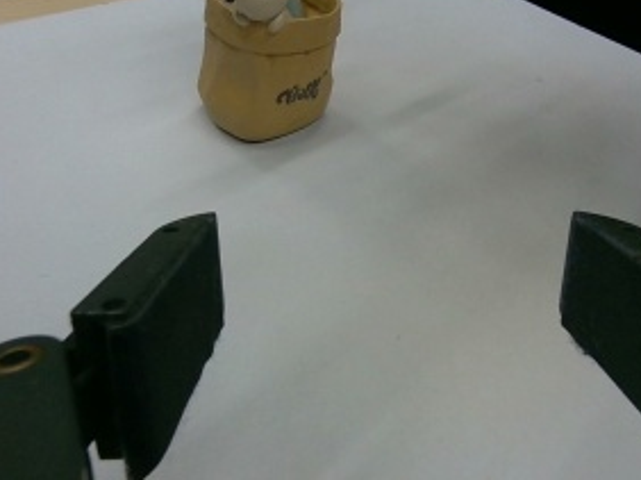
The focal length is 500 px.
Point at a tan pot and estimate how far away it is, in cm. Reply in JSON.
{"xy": [264, 80], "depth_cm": 27.7}
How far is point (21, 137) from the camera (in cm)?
27.7
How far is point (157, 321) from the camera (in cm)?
7.0
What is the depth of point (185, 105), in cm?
32.2
